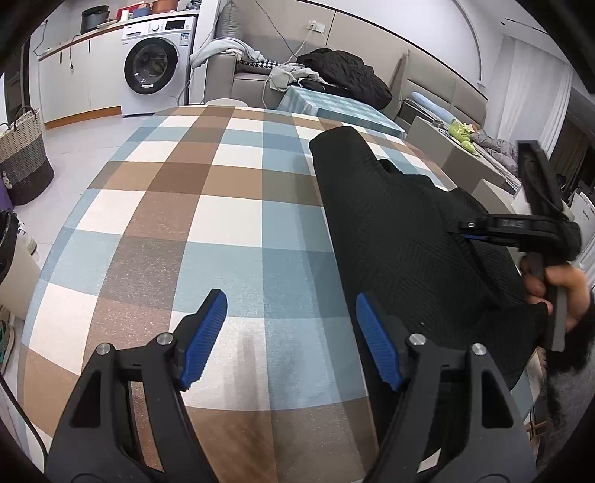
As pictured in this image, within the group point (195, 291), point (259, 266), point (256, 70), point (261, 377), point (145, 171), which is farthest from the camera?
point (256, 70)

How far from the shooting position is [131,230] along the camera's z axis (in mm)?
155

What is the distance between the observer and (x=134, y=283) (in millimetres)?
127

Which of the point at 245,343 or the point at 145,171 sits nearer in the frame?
the point at 245,343

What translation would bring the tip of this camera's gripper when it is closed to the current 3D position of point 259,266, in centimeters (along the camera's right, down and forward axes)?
(-2.0, -1.3, 3.1)

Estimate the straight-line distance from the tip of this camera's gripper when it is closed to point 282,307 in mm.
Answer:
18

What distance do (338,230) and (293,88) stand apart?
4.720 feet

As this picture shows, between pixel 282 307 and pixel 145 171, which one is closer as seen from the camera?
pixel 282 307

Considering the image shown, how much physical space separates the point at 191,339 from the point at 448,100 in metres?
3.538

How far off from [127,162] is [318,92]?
146.4cm

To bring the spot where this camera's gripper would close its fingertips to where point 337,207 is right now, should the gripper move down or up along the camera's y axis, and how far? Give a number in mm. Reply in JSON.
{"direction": "up", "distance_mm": 60}

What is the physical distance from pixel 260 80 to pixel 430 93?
2237 mm

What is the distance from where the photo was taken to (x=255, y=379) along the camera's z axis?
10.7 centimetres

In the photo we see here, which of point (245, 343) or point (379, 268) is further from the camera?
point (379, 268)

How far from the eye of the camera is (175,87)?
136.0 cm

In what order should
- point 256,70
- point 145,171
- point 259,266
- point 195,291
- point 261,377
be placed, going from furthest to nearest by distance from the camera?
point 256,70, point 145,171, point 259,266, point 195,291, point 261,377

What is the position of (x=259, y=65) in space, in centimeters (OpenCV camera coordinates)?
(-21.5, -129.1, 137.8)

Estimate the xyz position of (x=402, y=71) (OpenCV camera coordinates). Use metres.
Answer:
(1.337, -1.917, 1.909)

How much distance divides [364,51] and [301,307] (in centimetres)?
278.6

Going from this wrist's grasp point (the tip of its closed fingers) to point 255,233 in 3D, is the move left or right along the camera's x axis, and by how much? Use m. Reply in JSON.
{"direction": "left", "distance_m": 0.025}

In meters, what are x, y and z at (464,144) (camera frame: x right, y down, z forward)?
(0.780, -0.402, 0.725)

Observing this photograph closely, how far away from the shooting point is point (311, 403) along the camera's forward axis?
10.3 cm

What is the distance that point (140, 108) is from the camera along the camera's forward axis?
138.3cm

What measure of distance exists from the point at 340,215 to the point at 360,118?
3.550 ft

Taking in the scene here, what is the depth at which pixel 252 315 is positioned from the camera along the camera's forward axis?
13.5 centimetres

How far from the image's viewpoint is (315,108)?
0.979 m

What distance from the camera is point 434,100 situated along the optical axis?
6.963 ft
